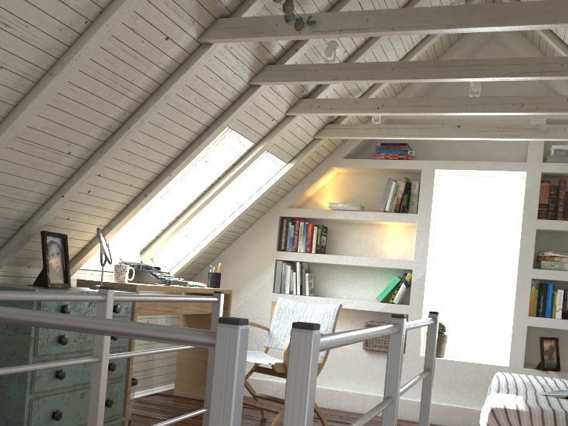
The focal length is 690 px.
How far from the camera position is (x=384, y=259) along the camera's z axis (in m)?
4.99

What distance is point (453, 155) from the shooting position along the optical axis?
5136 millimetres

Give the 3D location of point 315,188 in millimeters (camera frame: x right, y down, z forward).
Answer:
(239, -184, 5340)

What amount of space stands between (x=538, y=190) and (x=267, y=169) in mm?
1830

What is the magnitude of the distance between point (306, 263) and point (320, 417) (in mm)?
1622

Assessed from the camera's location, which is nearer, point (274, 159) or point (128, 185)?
point (128, 185)

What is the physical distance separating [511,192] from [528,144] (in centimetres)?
35

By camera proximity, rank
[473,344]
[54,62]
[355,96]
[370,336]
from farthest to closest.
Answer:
[473,344] → [355,96] → [54,62] → [370,336]

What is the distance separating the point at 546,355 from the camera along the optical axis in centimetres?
454

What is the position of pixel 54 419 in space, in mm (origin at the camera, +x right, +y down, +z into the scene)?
(-1008, 902, 2914)

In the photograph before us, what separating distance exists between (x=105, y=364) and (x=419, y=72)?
2124 millimetres

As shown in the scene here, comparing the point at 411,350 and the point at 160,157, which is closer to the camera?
the point at 160,157

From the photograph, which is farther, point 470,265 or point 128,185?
point 470,265

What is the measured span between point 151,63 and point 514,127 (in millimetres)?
2388

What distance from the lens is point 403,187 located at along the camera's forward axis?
503 centimetres

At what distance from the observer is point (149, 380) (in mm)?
4848

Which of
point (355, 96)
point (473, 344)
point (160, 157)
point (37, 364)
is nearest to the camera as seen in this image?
point (37, 364)

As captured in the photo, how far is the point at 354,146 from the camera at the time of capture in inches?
203

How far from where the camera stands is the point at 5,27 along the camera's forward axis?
89.8 inches

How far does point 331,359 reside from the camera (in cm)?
501

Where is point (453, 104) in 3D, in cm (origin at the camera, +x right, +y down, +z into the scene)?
(91, -58, 384)

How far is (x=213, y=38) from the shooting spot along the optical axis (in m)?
2.99

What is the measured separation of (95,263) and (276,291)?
4.98ft
